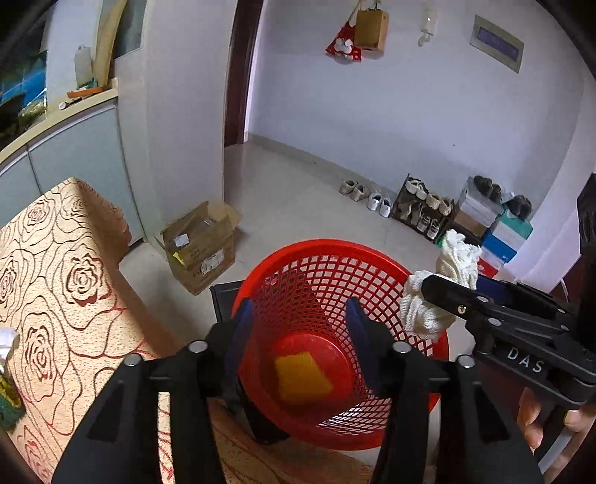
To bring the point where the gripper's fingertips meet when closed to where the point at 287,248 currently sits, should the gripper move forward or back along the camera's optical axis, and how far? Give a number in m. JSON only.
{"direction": "forward", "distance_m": 0.092}

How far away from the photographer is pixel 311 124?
1666 mm

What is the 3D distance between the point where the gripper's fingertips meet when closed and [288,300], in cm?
13.7

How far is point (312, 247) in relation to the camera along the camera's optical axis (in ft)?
0.77

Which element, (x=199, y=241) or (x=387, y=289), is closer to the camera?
(x=387, y=289)

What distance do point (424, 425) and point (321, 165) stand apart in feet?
6.34

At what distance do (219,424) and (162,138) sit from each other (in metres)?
0.72

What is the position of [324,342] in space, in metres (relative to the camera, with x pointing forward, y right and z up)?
(0.335, 0.042, -0.148)

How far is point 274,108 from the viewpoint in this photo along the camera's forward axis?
1.73 m

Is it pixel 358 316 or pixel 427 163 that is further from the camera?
pixel 427 163

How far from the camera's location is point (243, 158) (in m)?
1.77

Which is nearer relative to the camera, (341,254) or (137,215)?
(341,254)

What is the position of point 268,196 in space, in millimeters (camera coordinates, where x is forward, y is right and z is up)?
(1436, -188, 329)

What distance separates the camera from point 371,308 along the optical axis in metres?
0.28

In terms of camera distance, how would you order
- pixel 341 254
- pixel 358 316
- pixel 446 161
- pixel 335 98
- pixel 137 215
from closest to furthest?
pixel 358 316 → pixel 341 254 → pixel 137 215 → pixel 446 161 → pixel 335 98

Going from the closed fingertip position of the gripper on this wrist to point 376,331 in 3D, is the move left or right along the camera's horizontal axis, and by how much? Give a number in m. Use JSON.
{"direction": "right", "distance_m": 0.034}

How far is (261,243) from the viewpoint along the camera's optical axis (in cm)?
113.4

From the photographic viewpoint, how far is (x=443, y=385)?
5.9cm

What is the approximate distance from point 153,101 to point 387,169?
154.9 cm

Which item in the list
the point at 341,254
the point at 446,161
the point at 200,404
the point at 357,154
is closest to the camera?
the point at 200,404

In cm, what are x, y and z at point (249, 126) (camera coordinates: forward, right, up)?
(197.2, -47.3, 117.3)

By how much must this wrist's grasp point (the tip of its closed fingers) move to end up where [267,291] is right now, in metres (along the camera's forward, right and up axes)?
(0.087, -0.029, -0.008)

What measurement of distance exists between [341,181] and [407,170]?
524 millimetres

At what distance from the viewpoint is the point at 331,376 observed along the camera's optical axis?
293 millimetres

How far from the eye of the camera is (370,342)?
84 millimetres

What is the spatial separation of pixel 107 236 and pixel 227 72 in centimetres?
63.7

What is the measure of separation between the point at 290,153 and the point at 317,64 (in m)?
0.83
